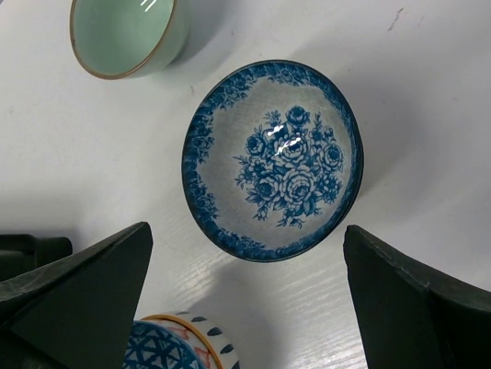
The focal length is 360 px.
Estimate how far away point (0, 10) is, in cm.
47.7
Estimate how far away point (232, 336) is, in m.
0.31
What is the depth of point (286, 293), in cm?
28.8
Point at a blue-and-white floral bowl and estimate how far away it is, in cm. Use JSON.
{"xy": [272, 159], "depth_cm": 26.0}
